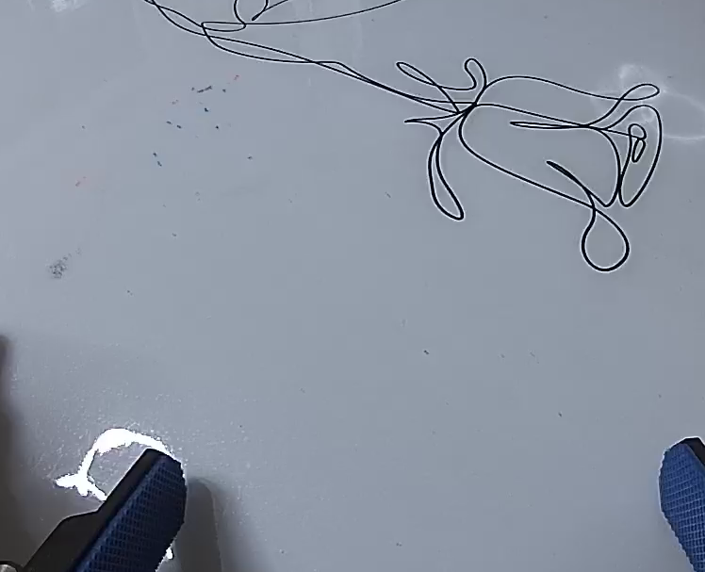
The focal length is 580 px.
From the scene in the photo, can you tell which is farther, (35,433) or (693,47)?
(693,47)

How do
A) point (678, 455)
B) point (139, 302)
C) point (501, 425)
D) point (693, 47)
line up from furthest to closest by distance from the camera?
1. point (693, 47)
2. point (139, 302)
3. point (501, 425)
4. point (678, 455)

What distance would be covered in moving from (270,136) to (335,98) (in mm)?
26

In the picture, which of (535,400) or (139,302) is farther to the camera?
(139,302)

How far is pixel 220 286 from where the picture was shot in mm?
142

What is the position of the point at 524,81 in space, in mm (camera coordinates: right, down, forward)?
(57, -70, 182)

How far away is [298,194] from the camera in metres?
0.159

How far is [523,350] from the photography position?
0.403 ft

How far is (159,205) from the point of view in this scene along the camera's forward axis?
162 millimetres

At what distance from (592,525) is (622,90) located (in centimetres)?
14.6

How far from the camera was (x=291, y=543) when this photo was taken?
0.104 meters

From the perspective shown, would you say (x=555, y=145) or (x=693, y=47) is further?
(x=693, y=47)

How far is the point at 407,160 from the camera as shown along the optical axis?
163 millimetres

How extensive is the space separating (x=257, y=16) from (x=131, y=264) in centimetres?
13.5

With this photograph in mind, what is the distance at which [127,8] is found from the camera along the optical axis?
25.6 centimetres

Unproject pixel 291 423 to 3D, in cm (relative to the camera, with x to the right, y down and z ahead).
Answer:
(-1.3, 2.9, 11.9)

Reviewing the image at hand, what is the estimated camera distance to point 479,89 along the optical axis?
18.1 centimetres

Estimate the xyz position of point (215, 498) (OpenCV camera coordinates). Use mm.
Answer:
(-29, 43, 111)

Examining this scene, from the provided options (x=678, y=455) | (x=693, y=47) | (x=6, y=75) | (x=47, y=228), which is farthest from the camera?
(x=6, y=75)

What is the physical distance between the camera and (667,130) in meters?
0.162

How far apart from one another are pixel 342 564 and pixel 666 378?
8.0 cm

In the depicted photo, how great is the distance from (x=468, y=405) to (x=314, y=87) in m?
0.123

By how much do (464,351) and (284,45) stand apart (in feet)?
0.479
